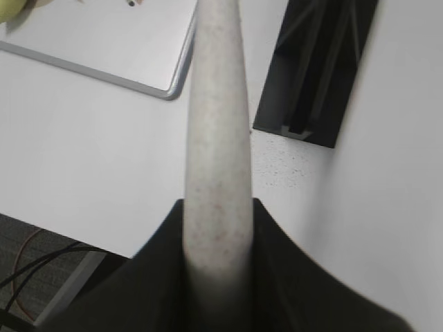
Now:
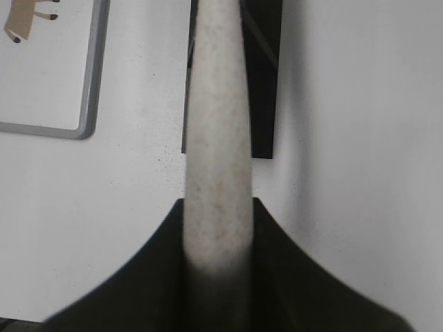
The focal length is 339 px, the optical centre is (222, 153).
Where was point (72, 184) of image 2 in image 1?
[152, 136]
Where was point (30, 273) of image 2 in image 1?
[103, 204]
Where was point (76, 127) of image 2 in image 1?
[166, 88]
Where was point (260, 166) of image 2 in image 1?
[321, 152]
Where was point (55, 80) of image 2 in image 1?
[156, 44]
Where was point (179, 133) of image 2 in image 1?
[253, 110]
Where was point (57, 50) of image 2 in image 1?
[162, 19]
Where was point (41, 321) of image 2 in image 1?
[104, 246]
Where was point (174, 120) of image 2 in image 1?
[250, 97]
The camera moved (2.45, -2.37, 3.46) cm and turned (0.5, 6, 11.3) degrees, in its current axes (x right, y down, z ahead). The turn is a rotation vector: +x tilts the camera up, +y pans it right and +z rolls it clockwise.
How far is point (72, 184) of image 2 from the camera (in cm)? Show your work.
In image 1: (152, 136)
Lens distortion: small
With the camera's turn undone = (152, 136) rotated by (-0.5, -6, -11.3) degrees = (113, 157)
Parallax in x = 113 − 72 = 41 px
Pixels from centre = 113 − 222 = -109 px
Depth = (focal length × move right − pixels from centre × move ahead) / parallax = (339 × 2.45 − (-109) × 3.46) / 41 = (830.55 − (-377.14)) / 41 = 1207.69 / 41 = 29.5 cm
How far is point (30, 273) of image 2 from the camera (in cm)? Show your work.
In image 1: (103, 204)
Lens distortion: small
With the camera's turn undone = (103, 204) rotated by (-0.5, -6, -11.3) degrees = (75, 236)
Parallax in x = 75 − 30 = 45 px
Pixels from centre = 75 − 222 = -147 px
Depth = (focal length × move right − pixels from centre × move ahead) / parallax = (339 × 2.45 − (-147) × 3.46) / 45 = (830.55 − (-508.62)) / 45 = 1339.17 / 45 = 29.8 cm
